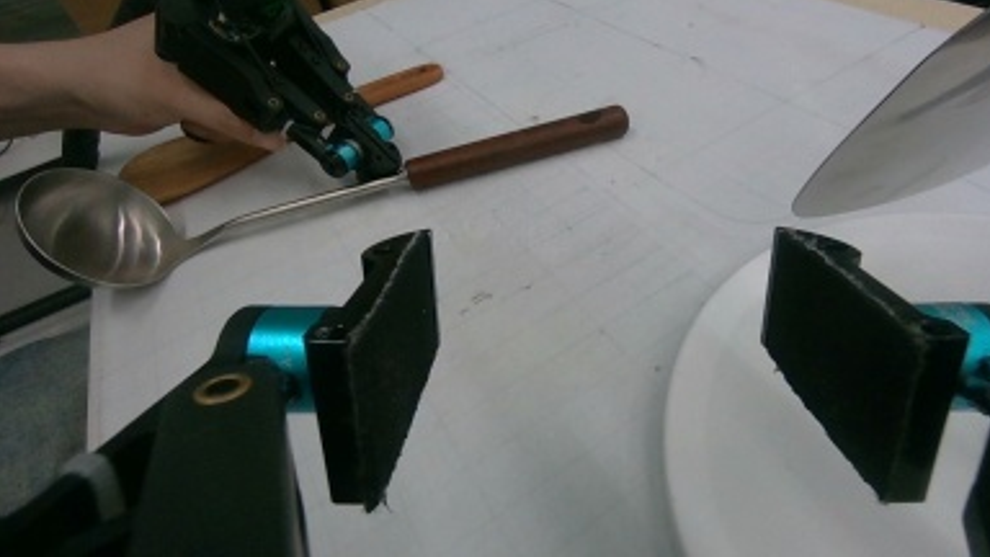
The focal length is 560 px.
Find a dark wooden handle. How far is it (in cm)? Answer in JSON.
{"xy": [493, 153], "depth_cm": 30.6}
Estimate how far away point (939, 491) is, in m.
0.152
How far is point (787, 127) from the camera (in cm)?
30.3
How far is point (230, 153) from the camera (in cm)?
36.8
